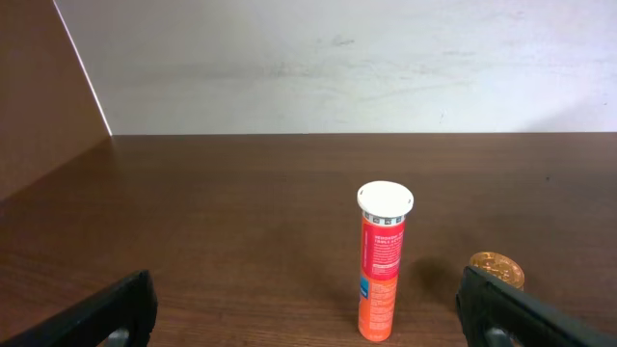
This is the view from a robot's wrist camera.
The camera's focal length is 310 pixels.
The white cap is located 0.106 m from the end effector's fingertips.
